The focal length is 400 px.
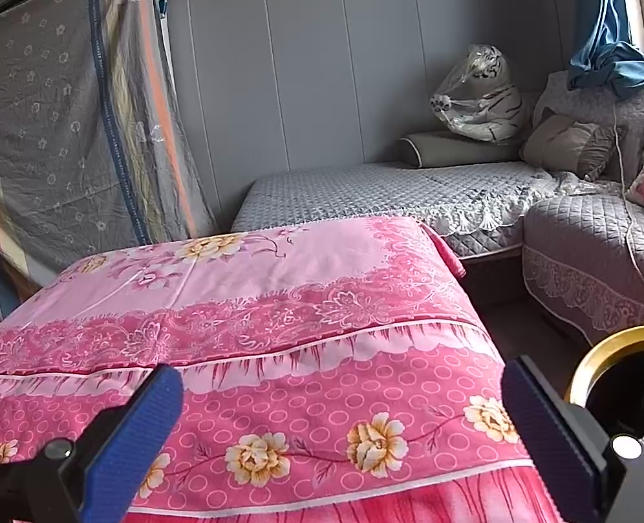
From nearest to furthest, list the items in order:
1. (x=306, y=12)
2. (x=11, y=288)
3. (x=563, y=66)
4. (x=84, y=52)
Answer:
(x=84, y=52) < (x=11, y=288) < (x=306, y=12) < (x=563, y=66)

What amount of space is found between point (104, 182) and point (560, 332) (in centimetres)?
178.3

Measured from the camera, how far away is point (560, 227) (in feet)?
3.157

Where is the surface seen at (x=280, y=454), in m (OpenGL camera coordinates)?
(-0.030, -0.133, -0.251)

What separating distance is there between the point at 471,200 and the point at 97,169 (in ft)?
4.701

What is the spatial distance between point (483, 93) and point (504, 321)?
1.158 m

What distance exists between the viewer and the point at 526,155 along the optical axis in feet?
5.564

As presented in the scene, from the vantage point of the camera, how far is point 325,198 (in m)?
1.422

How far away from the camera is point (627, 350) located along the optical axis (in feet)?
1.039

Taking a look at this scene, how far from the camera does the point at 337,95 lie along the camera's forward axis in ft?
6.354

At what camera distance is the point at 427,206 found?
1.196 metres

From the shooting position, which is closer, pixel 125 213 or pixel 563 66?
pixel 125 213

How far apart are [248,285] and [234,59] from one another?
169.4cm

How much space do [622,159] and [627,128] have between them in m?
0.147

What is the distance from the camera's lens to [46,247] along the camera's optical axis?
4.888ft

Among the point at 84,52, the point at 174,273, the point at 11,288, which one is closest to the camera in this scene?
the point at 174,273

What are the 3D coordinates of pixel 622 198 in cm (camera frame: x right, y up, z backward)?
(101.5, 21.2, -105.5)

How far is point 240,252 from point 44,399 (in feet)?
1.299

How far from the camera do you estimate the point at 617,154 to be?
121.3 centimetres

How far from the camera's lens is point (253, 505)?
213mm

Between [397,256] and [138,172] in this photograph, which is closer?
[397,256]

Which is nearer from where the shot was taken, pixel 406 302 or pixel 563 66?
pixel 406 302

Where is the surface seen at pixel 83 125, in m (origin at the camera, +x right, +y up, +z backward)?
(-0.987, 0.550, -1.350)
